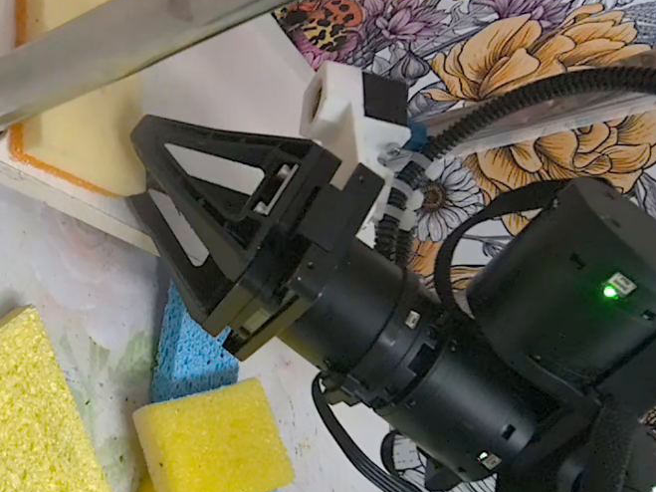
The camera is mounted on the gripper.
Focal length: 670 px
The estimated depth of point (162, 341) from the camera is 16.9 inches.
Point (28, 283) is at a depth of 13.3 inches.
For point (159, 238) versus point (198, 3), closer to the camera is point (198, 3).
